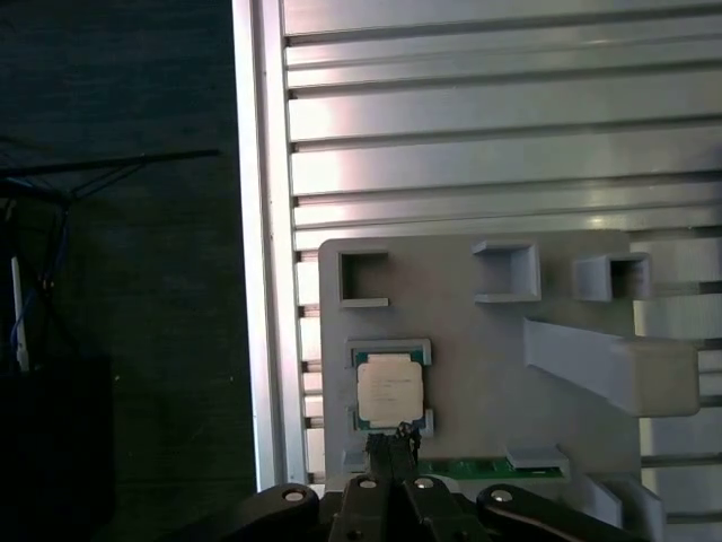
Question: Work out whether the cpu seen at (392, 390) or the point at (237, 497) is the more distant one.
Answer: the point at (237, 497)

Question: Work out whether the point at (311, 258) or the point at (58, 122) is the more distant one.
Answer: the point at (58, 122)

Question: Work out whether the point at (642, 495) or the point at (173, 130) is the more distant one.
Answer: the point at (173, 130)

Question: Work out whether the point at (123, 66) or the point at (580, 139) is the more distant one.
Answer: the point at (123, 66)

